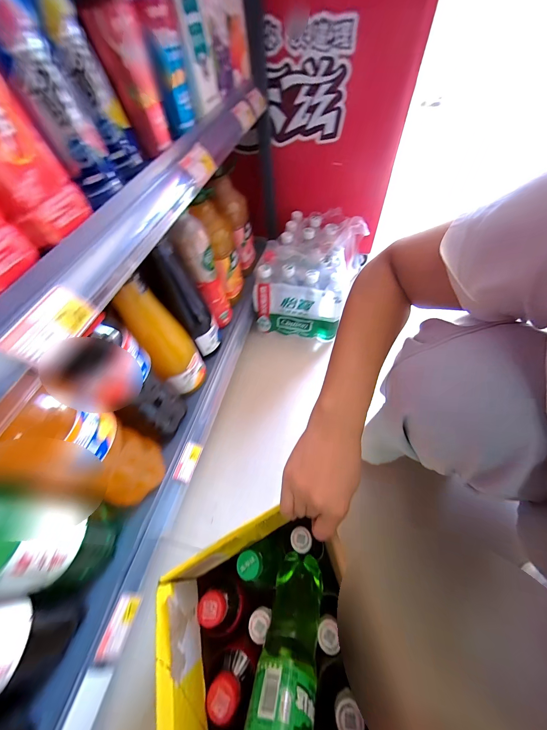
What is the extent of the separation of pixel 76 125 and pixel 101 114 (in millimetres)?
58

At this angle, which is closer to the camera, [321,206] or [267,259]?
[267,259]

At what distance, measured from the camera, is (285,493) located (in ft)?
0.909

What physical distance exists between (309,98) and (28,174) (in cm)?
68.2

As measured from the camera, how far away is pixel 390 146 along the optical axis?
792mm

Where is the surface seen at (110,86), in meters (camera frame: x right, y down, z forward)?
(-0.191, -0.326, 0.306)

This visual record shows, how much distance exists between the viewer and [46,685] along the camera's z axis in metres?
0.358

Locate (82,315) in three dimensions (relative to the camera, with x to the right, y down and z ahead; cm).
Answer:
(-18.4, -4.8, 25.2)

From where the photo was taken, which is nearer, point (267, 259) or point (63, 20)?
point (63, 20)

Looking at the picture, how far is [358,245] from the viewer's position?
84.4cm

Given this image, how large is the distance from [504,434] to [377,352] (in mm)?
138

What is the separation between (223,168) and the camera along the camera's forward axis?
0.610 m

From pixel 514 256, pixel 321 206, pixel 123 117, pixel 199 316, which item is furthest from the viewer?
pixel 321 206

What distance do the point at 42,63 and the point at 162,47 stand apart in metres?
0.198

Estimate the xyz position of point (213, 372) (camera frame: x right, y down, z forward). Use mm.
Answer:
(-158, 18, 683)

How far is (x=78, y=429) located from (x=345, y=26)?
0.842 meters

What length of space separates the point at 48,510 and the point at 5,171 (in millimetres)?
365

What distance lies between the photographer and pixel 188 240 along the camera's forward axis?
0.517m

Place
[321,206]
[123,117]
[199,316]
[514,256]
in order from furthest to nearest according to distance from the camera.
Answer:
[321,206]
[199,316]
[123,117]
[514,256]

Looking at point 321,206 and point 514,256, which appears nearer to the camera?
point 514,256

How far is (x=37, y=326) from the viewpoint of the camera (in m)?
0.223

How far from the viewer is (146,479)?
1.551 feet

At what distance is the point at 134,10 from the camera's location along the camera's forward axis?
0.970 ft
